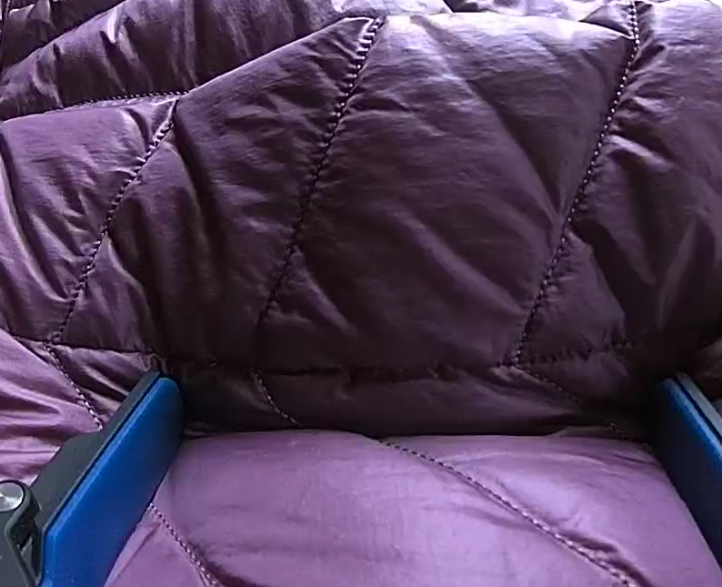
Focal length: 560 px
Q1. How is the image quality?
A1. Fairly clear but slightly soft, with shadows in the folds.

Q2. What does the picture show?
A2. A shiny purple quilted, padded fabric item with stitched seams fills the view, with two blue gripper fingers at the lower edges.

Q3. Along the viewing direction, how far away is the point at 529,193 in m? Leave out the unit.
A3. 0.091

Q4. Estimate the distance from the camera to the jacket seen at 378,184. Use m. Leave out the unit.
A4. 0.095

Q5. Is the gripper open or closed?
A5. The gripper is open.

